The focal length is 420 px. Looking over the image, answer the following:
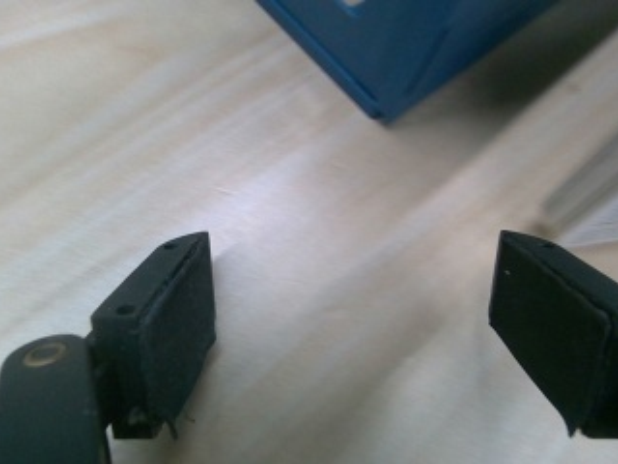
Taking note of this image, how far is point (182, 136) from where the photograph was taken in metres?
0.120

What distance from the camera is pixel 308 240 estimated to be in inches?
4.54

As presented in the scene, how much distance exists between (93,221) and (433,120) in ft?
0.349

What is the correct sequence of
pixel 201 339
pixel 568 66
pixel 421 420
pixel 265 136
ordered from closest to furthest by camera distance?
1. pixel 201 339
2. pixel 421 420
3. pixel 265 136
4. pixel 568 66

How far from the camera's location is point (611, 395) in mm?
60

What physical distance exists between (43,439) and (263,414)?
6.1 centimetres

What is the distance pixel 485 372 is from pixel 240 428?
0.065m

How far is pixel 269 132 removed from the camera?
12.5 centimetres

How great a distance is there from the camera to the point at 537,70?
154 millimetres

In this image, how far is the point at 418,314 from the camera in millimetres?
113

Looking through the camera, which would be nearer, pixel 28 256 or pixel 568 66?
pixel 28 256

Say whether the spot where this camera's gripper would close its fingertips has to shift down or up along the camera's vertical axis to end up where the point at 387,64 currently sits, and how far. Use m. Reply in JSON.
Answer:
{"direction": "up", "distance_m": 0.052}

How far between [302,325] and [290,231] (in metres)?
0.026

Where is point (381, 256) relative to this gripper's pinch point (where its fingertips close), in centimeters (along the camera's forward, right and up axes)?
(0.5, 1.0, 0.0)

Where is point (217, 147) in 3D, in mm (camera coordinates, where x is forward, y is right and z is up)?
(120, -26, 24)

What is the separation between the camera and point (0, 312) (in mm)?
97

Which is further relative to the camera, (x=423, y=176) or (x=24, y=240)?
(x=423, y=176)

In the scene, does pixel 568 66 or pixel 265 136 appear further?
pixel 568 66

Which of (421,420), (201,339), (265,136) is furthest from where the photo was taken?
(265,136)

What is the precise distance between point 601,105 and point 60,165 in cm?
18.2

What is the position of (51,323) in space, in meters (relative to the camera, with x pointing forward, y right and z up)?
(0.098, -0.061, -0.022)

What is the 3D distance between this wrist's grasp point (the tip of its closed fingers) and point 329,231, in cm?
1.0

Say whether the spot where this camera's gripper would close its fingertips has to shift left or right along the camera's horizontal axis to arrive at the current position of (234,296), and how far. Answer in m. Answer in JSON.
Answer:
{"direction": "left", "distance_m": 0.030}

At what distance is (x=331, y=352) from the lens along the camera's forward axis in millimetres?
106

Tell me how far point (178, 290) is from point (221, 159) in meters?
0.057

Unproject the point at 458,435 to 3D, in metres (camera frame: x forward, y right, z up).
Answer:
(0.104, 0.038, -0.051)

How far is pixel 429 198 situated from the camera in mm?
126
